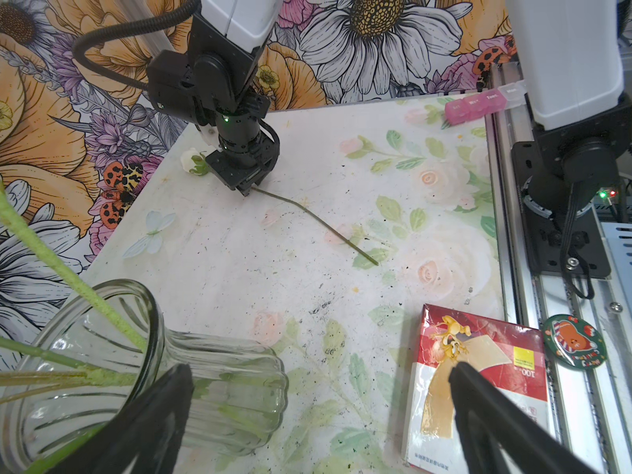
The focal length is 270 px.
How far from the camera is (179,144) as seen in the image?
683mm

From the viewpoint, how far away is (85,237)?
1.806 ft

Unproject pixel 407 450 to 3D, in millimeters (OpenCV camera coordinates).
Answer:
(78, 169, 230)

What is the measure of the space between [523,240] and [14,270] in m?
0.78

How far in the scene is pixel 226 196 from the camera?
52.9 centimetres

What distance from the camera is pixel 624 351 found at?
0.827 feet

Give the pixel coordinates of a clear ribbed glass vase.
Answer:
[116, 348]

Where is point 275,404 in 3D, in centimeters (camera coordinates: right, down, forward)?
(-4.5, 17.2, 30.0)

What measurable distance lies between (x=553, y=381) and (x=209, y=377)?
0.32m

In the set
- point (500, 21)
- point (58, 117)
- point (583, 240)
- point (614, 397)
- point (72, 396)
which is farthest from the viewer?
point (58, 117)

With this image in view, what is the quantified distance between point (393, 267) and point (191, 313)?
0.31 metres

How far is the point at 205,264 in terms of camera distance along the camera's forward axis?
458mm

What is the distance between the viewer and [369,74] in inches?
22.90

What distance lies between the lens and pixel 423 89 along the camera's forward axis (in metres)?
0.58

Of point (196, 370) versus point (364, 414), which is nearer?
point (196, 370)

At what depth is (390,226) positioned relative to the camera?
0.39 metres

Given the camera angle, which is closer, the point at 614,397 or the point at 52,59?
the point at 614,397

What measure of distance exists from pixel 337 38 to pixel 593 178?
49.5cm
